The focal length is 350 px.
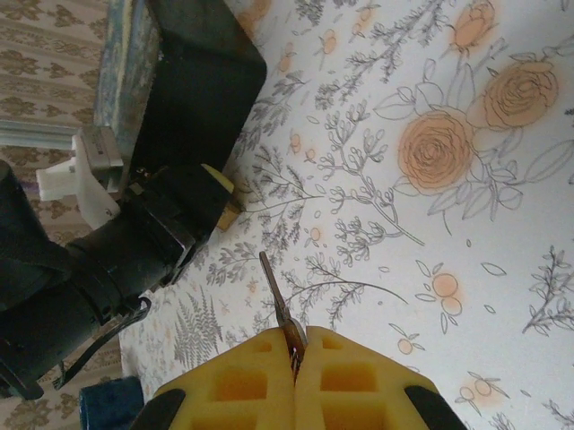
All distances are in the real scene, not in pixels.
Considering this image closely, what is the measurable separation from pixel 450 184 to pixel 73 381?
2.805 ft

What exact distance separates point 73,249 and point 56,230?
69.5 centimetres

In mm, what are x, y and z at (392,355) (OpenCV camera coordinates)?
(57, 78, 192)

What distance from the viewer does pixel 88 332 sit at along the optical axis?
0.702 ft

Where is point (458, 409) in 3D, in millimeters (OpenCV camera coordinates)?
(80, 92, 163)

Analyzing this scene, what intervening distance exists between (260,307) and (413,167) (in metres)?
0.178

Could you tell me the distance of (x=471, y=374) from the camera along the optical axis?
0.158 m

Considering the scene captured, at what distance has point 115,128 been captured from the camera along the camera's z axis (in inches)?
12.74

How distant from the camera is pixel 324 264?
0.233 metres

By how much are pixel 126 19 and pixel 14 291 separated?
9.22 inches

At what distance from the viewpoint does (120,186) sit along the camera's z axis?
29.1 cm

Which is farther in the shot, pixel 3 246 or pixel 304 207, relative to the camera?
pixel 304 207

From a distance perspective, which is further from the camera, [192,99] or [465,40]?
[192,99]

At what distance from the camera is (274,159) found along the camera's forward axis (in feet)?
0.902

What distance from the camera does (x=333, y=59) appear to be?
22.2 cm

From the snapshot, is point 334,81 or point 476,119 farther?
point 334,81

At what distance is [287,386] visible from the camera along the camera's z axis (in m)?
0.065

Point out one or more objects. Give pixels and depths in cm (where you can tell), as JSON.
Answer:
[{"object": "starry-night tin", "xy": [193, 81], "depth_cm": 24.9}, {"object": "key", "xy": [276, 290]}]
